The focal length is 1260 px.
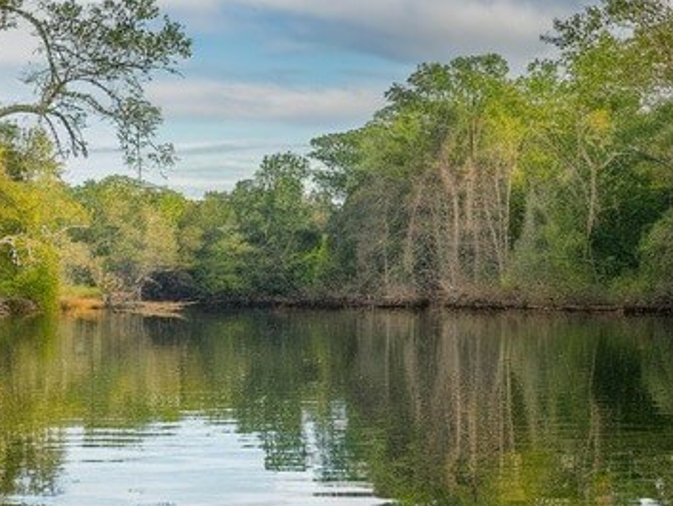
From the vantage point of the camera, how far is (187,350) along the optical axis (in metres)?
30.7

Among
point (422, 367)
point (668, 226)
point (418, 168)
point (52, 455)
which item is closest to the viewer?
point (52, 455)

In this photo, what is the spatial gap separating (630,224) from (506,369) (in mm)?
32734

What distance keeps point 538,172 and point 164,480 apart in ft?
177

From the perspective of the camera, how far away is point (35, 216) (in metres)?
53.9

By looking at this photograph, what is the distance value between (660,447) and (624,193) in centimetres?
4340

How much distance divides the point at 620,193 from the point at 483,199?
342 inches

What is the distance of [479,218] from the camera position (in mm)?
62032

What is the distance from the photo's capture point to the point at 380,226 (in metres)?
66.1

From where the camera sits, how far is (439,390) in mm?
18276

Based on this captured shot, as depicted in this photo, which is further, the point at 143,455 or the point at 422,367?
the point at 422,367

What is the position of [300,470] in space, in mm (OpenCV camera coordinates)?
(-308, 1803, 10540)

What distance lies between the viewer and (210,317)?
194ft

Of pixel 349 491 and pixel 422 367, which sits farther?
pixel 422 367

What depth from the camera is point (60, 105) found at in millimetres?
19771

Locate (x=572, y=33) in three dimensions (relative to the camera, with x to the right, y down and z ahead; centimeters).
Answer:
(856, -799, 4649)

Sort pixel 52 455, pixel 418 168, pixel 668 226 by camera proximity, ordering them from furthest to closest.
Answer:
pixel 418 168, pixel 668 226, pixel 52 455

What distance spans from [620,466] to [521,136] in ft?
167

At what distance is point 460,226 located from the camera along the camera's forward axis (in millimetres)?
61688

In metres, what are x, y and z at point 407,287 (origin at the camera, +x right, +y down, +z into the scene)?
(3.45, 1.69, 63.02)

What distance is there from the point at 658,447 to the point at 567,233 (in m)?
43.5

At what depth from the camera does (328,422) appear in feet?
46.6
